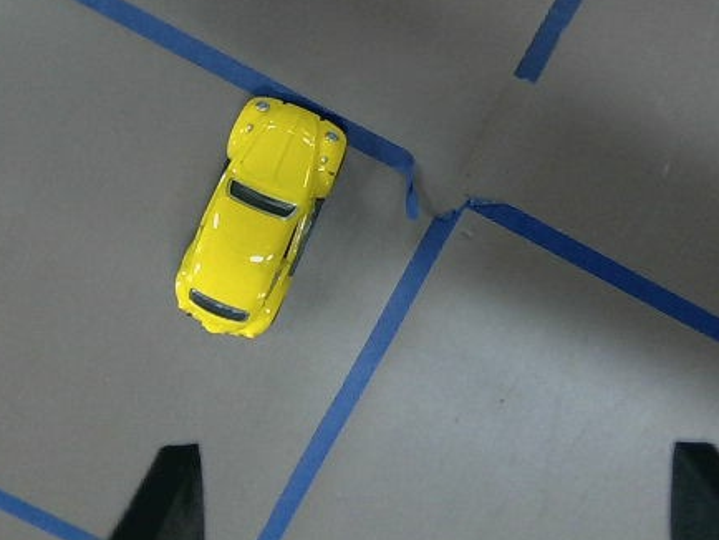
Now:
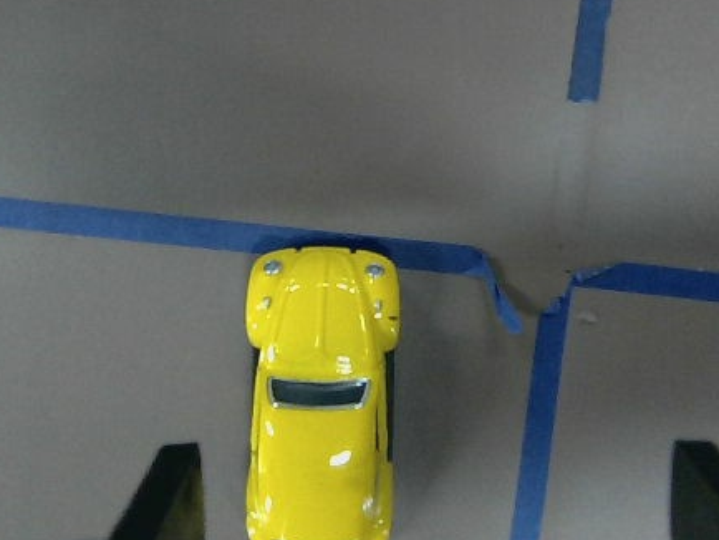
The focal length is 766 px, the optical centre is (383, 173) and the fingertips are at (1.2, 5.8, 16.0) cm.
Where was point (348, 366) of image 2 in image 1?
[288, 193]
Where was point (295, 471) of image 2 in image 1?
[224, 250]
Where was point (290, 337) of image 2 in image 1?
[256, 158]
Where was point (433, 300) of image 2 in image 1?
[364, 175]
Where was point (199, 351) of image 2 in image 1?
[188, 146]
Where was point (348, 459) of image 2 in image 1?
[262, 261]
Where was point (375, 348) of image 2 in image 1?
[310, 188]
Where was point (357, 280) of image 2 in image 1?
[316, 138]
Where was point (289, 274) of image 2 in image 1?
[271, 115]
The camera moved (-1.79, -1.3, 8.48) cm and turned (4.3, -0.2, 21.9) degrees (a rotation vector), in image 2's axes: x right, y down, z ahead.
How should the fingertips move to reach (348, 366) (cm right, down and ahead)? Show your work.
Same point in image 1: (288, 193)
Lens distortion: small
Without the rotation = (288, 193) rotated by (-4.3, 0.2, -21.9) degrees = (315, 283)
Disparity in y = 283 − 366 = -83 px
Pixels from centre = 283 − 173 = 110 px
Depth = (focal length × move down − pixels from centre × move ahead) / disparity = (766 × (-1.3) − 110 × 8.48) / (-83) = (-995.8 − 932.8) / (-83) = -1928.6 / (-83) = 23.2 cm
Right of the camera = (x − centre x) × depth / focal length = (348 − 383) × 23.2 / 766 = -1.1 cm
Down from the camera = (y − centre y) × depth / focal length = (366 − 173) × 23.2 / 766 = 5.8 cm
Offset = (right, down, depth) − fingertips = (-1.1, 5.8, 23.2) − (1.2, 5.8, 16.0) = (-2.3, 0.0, 7.2) cm
If I closed now, would that point be between the fingertips? no
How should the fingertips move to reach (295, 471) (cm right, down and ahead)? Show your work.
Same point in image 1: (224, 250)
Lens distortion: small
Without the rotation = (224, 250) rotated by (-4.3, 0.2, -21.9) degrees = (276, 361)
Disparity in y = 361 − 471 = -110 px
Pixels from centre = 361 − 173 = 188 px
Depth = (focal length × move down − pixels from centre × move ahead) / disparity = (766 × (-1.3) − 188 × 8.48) / (-110) = (-995.8 − 1594.24) / (-110) = -2590.04 / (-110) = 23.5 cm
Right of the camera = (x − centre x) × depth / focal length = (295 − 383) × 23.5 / 766 = -2.7 cm
Down from the camera = (y − centre y) × depth / focal length = (471 − 173) × 23.5 / 766 = 9.1 cm
Offset = (right, down, depth) − fingertips = (-2.7, 9.1, 23.5) − (1.2, 5.8, 16.0) = (-3.9, 3.3, 7.5) cm
If I closed now, would that point be between the fingertips? no
